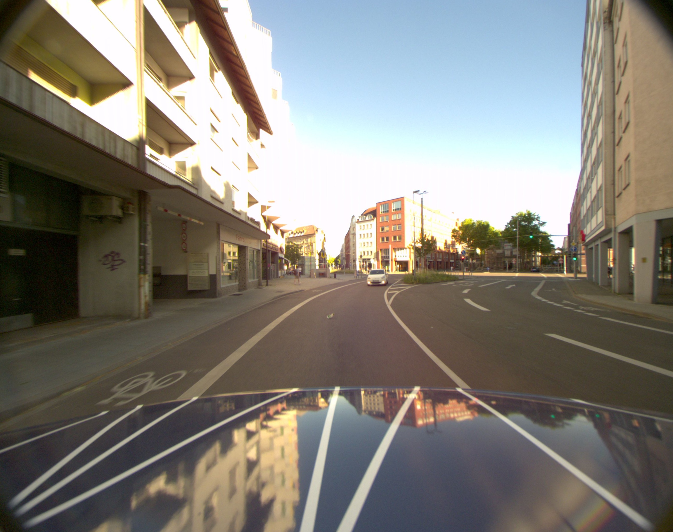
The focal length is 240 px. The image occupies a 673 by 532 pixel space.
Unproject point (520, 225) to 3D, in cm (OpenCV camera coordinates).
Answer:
(5298, -1240, 6871)

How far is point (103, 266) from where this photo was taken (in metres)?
6.68

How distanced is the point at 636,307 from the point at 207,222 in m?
18.6

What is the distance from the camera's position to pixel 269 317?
8.45 meters

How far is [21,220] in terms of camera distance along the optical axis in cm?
536

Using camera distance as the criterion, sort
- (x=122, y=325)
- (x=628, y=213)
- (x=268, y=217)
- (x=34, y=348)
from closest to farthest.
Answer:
(x=34, y=348)
(x=122, y=325)
(x=628, y=213)
(x=268, y=217)

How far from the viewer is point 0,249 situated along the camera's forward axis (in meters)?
5.05

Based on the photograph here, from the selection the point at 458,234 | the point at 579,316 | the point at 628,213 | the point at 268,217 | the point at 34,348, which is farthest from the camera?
the point at 458,234

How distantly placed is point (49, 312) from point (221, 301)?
5756 millimetres

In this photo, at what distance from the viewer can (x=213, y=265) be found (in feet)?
38.2

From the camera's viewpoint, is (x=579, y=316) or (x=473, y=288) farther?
(x=473, y=288)

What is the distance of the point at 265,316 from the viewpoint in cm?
879

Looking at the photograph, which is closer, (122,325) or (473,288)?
(122,325)

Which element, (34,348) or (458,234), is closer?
(34,348)

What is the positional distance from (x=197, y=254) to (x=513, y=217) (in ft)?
286

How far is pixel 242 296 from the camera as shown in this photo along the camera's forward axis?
45.0 ft

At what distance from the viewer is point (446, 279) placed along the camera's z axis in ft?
86.3

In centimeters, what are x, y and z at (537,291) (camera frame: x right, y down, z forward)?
(1421, 160, 1683)

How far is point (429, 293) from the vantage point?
1516 centimetres

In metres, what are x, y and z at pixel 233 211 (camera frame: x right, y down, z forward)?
(-6.07, -3.30, 13.75)

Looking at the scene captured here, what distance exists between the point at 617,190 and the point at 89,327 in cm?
2341

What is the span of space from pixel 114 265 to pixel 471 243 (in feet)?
268

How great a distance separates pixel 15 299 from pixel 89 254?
1.75 m
